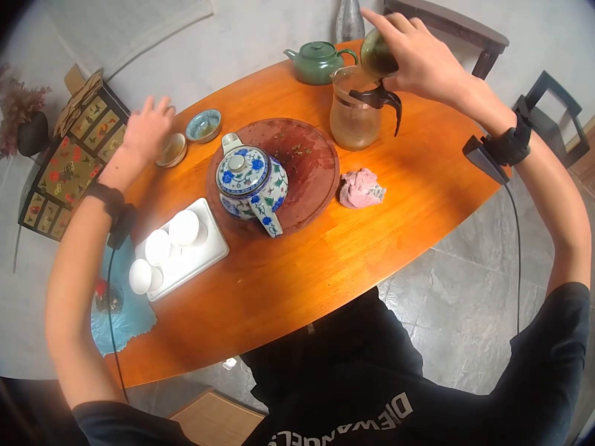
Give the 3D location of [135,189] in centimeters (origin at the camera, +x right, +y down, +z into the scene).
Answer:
(-40.1, -7.9, 45.8)

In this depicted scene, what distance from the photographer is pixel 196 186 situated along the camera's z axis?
438 mm

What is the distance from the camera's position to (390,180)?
381 mm

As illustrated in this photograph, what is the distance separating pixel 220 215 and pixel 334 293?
230 mm

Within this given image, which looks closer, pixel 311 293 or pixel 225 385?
pixel 311 293

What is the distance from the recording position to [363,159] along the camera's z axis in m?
0.401

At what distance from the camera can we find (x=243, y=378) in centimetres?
91.1

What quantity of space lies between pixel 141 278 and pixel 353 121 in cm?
44.2

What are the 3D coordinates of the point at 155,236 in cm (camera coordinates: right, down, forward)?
(-24.5, 2.5, 34.0)

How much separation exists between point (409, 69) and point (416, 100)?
0.318m

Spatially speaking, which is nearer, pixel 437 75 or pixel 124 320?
pixel 437 75

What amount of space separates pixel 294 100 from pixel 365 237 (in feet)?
1.125

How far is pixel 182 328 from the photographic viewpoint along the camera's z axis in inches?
13.77

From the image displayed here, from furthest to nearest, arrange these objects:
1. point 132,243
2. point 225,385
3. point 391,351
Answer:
point 225,385 > point 132,243 > point 391,351

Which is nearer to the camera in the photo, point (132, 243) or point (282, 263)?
point (282, 263)

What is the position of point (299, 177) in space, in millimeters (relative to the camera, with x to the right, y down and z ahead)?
(2, -78, 389)

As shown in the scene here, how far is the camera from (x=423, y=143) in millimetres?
394

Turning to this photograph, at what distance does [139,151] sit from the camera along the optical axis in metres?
0.265

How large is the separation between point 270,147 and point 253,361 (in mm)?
510

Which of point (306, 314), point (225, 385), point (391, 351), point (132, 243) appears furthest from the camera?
point (225, 385)

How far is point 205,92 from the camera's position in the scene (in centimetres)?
117.3

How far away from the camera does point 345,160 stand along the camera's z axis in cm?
40.1

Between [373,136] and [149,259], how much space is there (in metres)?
0.456
